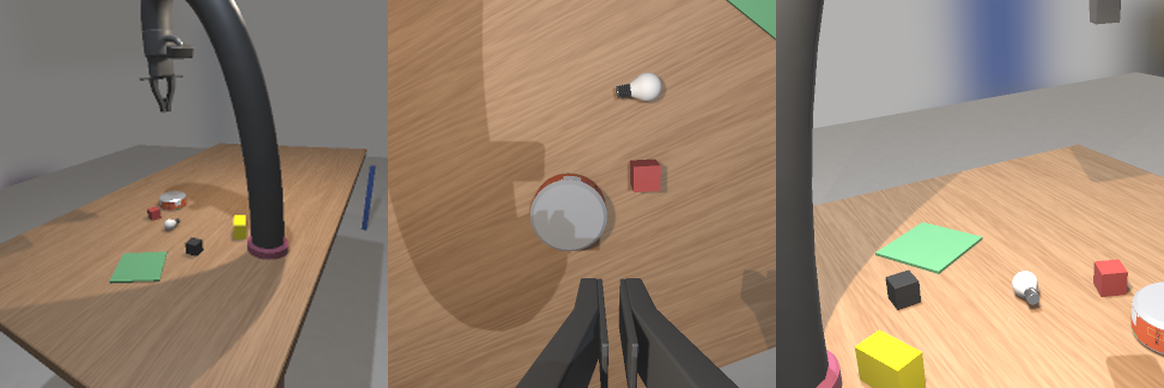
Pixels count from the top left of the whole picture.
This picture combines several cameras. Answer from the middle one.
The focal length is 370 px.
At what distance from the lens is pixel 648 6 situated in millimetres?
370

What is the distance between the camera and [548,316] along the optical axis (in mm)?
491

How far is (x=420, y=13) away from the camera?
0.372 metres

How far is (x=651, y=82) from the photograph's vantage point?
1.206 ft

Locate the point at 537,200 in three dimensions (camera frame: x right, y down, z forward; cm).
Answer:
(-4.8, 0.7, 40.2)

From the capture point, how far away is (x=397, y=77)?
15.44 inches

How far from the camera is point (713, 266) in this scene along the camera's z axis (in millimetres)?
467

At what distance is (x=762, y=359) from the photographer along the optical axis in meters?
1.691

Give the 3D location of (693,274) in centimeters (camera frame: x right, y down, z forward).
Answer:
(13.8, 10.0, 47.1)

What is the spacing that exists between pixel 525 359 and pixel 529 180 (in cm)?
25.3

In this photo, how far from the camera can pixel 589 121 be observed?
40.8 centimetres
